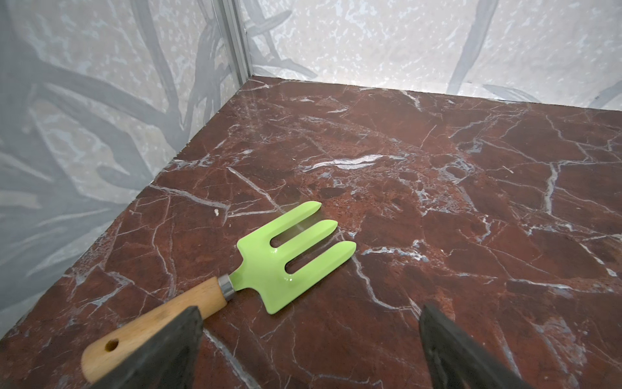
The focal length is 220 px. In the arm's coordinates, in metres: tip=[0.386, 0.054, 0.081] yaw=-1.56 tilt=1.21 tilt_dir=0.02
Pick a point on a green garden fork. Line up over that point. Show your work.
Green garden fork: at (262, 274)
Spot straight below the gripper: (312, 349)
Error right in the image ≈ -0.040 m
Error up in the image ≈ 0.046 m
Image right, in the arm's axes = (cos(yaw), sin(yaw)) = (cos(-1.56), sin(-1.56)) = (0.011, -1.000)
Image up, in the arm's axes = (-sin(yaw), cos(yaw)) = (1.000, 0.011)
Move = error right · image right + error up · image up = -0.040 · (0.011, -1.000) + 0.046 · (1.000, 0.011) = (0.046, 0.041) m
New position = tip + move = (0.386, 0.054) + (0.046, 0.041) = (0.432, 0.095) m
Distance to move = √(0.046² + 0.041²) = 0.062 m
Lined up to begin with (within 0.02 m)? 0.062 ≥ 0.02, so no
